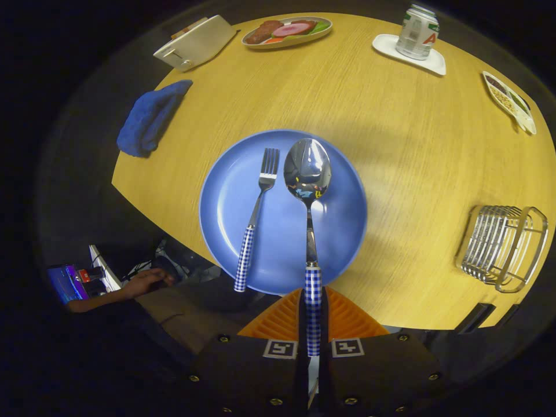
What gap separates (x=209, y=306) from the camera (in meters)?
0.285

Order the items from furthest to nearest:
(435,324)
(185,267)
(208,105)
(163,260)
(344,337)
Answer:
(163,260), (185,267), (208,105), (435,324), (344,337)

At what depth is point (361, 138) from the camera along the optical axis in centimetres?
19.9

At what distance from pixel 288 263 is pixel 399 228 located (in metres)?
0.143

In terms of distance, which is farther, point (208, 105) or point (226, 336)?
point (208, 105)

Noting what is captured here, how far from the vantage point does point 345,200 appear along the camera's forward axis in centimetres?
19.6

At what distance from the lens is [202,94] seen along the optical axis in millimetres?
298

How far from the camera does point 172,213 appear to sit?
12.14 inches

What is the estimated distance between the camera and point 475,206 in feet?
0.481

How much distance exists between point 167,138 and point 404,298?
53.5 centimetres

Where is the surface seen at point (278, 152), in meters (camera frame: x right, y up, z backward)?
(-0.002, 0.077, -0.219)

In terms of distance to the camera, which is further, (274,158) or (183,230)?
(183,230)

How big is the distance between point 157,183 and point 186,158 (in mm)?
103

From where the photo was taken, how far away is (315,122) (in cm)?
21.7

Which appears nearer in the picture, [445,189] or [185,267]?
[445,189]

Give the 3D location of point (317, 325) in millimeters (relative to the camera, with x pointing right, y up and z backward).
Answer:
(23, -94, -106)

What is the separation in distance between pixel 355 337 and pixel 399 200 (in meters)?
0.184

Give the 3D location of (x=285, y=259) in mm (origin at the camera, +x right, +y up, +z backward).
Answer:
(8, -70, -223)

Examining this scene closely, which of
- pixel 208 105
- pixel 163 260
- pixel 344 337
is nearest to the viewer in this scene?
pixel 344 337

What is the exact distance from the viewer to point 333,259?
19.7cm

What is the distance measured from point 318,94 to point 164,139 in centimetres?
32.8

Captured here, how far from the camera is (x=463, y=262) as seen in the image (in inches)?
5.42

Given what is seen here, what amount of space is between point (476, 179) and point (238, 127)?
0.351 metres
